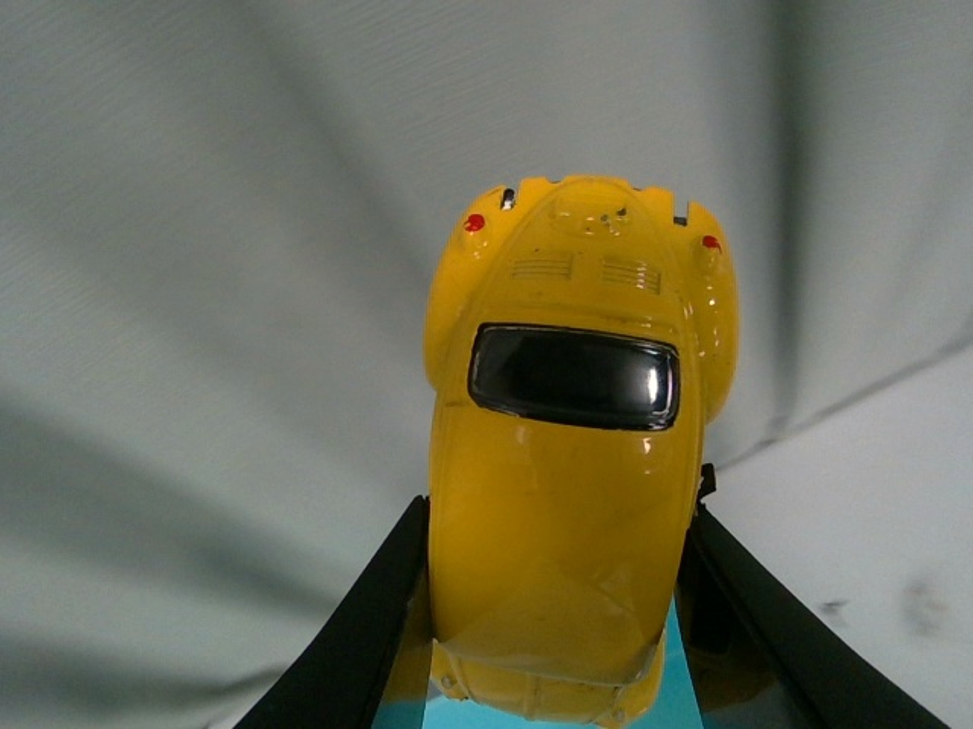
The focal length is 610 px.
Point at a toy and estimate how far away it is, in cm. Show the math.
Position in the image: (583, 312)
Endpoints: (432, 432), (699, 462)
Apparent span = sqrt((699 - 432)^2 + (462 - 432)^2) = 269 px
Real span ≈ 3.5 cm
Distance = focal length * real span / apparent span = 610 * 3.5 / 269 = 7.9 cm
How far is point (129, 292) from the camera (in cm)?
16.8
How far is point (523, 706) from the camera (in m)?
0.090
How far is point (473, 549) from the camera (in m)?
0.078
